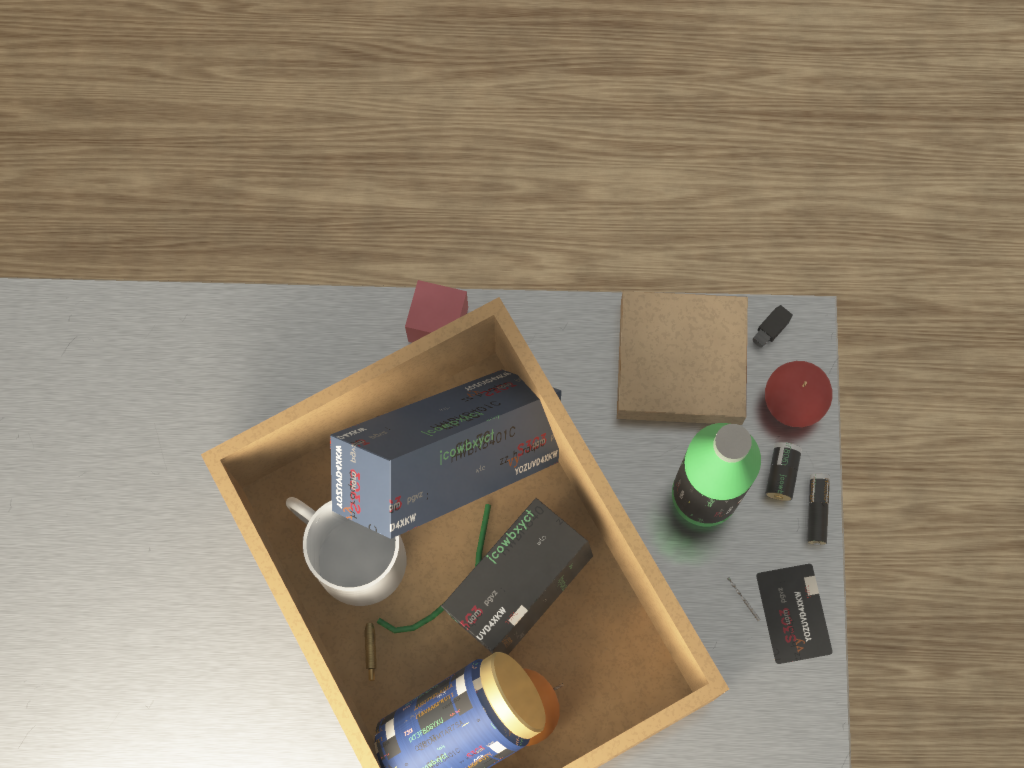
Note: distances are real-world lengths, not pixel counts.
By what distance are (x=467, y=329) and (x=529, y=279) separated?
978 millimetres

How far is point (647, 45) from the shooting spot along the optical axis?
98.44 inches

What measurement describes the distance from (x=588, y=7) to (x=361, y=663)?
1.39m

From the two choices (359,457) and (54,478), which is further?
(54,478)

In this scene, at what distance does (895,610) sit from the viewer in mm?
2253

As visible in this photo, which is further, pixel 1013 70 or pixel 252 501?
pixel 1013 70

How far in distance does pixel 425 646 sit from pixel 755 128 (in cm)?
127.2

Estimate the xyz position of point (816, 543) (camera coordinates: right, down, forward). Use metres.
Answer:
(0.284, 0.149, 1.475)

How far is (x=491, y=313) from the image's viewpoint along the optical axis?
142.5 centimetres

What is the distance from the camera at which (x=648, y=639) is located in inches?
57.50

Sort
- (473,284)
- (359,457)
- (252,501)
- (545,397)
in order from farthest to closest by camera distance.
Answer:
(473,284) > (252,501) > (545,397) > (359,457)

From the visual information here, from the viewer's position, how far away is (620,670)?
1453 millimetres

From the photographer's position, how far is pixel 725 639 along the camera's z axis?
1463 mm

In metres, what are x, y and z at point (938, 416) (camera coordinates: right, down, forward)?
(0.628, 0.048, 2.331)

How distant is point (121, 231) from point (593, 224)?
0.72m

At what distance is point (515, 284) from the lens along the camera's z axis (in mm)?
2392

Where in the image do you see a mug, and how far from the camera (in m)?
(349, 555), 1.480 m

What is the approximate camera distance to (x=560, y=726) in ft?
4.72

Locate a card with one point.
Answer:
[794, 613]
